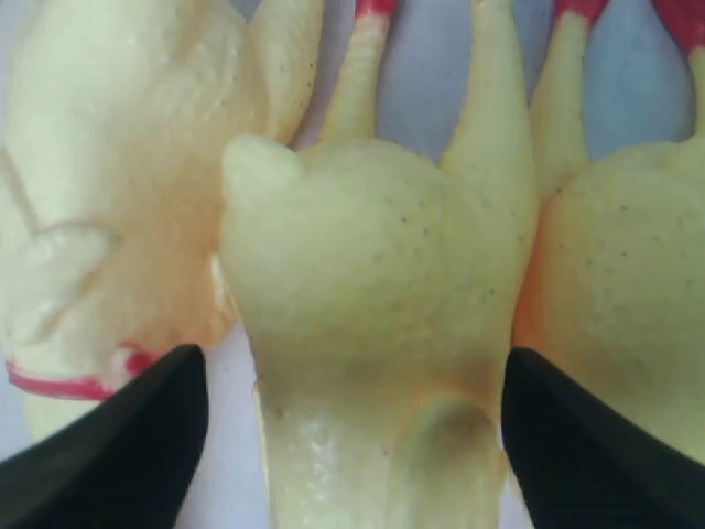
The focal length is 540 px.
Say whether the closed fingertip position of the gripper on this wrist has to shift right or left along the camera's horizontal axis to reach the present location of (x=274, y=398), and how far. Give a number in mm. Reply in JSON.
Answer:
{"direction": "left", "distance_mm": 19}

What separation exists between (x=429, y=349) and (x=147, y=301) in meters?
0.073

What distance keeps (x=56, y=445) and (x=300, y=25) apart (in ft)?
0.481

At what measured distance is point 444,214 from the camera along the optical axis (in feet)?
0.409

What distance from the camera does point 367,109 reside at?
0.626ft

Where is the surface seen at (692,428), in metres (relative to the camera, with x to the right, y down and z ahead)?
(0.075, 0.041, 0.120)

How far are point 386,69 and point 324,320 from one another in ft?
0.428

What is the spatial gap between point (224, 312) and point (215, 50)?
0.248ft

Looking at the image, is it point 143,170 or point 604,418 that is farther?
point 143,170

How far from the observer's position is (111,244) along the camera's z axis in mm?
129

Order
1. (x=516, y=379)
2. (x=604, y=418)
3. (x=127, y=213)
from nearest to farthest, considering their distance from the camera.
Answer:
(x=604, y=418) < (x=516, y=379) < (x=127, y=213)

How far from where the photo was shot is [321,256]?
11.8 cm

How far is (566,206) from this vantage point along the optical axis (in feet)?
0.462

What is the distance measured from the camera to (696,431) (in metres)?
0.120

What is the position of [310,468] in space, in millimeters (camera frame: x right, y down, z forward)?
(-9, 51, 122)

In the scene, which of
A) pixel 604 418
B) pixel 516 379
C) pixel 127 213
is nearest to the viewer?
pixel 604 418

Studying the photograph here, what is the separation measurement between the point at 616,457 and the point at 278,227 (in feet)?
0.252

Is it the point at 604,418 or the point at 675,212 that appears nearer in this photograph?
the point at 604,418

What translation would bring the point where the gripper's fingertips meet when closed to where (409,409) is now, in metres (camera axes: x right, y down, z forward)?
(0.011, 0.006, 0.001)

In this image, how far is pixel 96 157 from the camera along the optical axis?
12.8 cm

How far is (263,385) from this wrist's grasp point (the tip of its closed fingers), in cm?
2.4

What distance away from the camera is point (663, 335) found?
4.79 inches

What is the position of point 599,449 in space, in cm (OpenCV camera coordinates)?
(3.6, 3.0, 7.9)

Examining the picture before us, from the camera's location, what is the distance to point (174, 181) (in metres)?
0.144

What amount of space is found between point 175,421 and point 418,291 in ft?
0.181

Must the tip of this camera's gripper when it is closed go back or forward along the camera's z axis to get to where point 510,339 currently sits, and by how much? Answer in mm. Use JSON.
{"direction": "forward", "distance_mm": 25}
